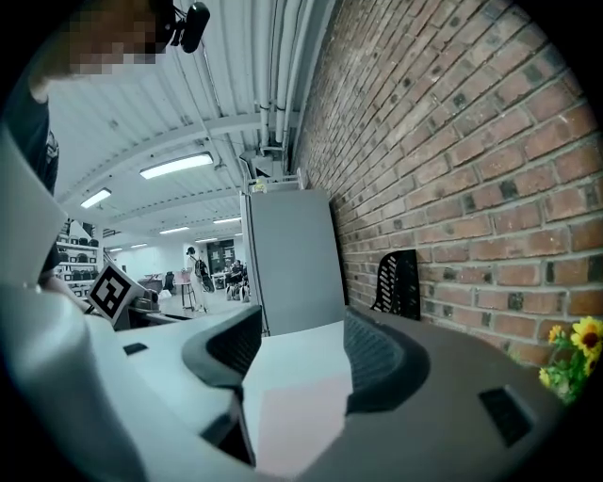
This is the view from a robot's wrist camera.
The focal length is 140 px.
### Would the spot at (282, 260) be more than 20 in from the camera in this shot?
yep

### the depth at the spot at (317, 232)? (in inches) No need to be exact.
34 in

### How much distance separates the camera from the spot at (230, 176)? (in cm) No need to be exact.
256 cm

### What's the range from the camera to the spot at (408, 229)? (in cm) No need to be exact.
42 cm

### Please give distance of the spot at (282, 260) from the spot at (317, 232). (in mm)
267 mm

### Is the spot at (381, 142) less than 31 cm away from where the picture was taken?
nope

